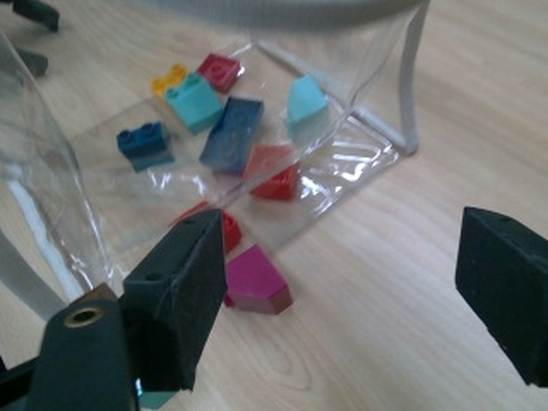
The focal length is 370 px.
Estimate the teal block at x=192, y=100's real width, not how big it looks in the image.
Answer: approximately 1.4 in
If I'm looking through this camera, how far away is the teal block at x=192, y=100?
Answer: approximately 11.5 in
